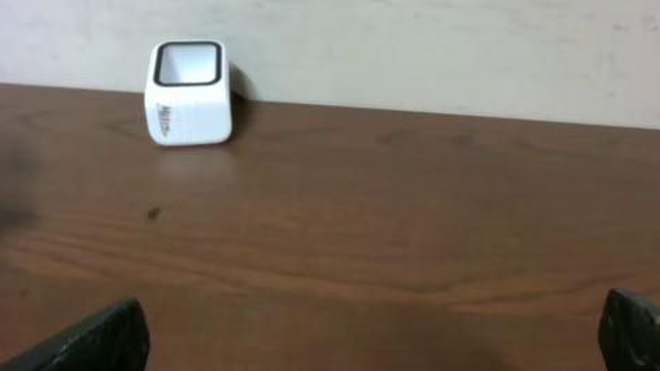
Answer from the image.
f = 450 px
Question: what is distance of the point at (x=201, y=10) to the camera
[mm]
Answer: 573

Question: Kindly provide the distance between the point at (x=198, y=64) and the point at (x=325, y=205). [mm]
Answer: 243

Question: Which sits closer to the camera, the point at (x=325, y=205) or the point at (x=163, y=20), in this frame?
Answer: point at (x=325, y=205)

Question: depth check: the point at (x=378, y=13) vs the point at (x=395, y=175), which is farther
Answer: point at (x=378, y=13)

Question: Compute the depth of the point at (x=259, y=104) in camera coordinates. [mm]
Answer: 613

Question: Guess how far the point at (x=198, y=64) is from the lens. [mm]
Answer: 526

